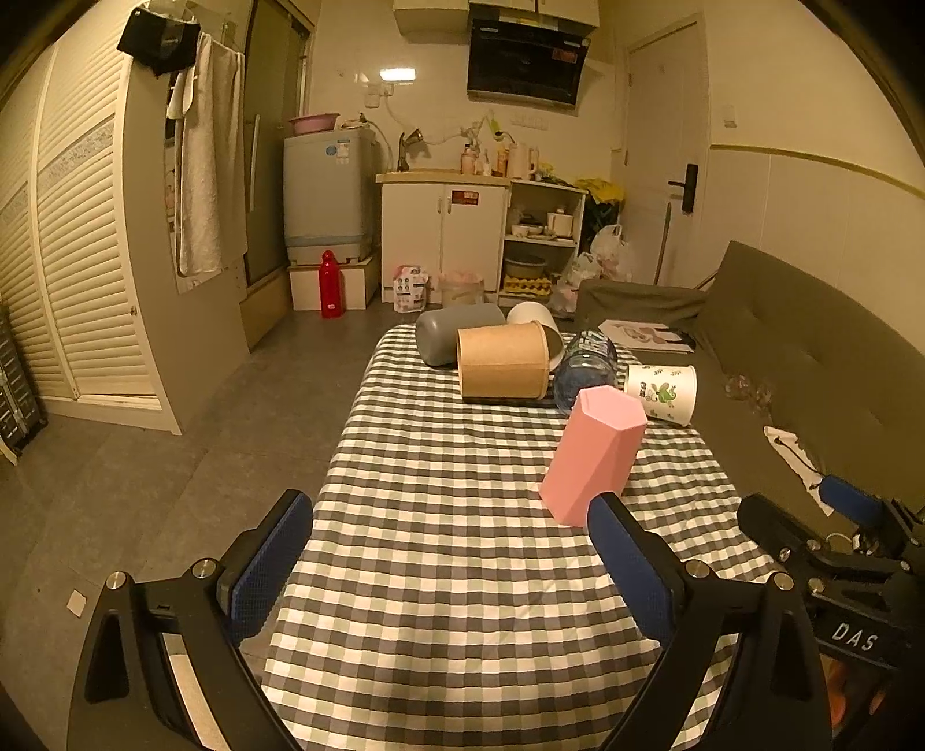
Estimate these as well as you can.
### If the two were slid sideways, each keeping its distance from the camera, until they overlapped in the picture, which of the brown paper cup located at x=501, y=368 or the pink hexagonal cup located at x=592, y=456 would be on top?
The pink hexagonal cup

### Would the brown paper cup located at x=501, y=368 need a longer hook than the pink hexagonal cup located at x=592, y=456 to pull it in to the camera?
Yes

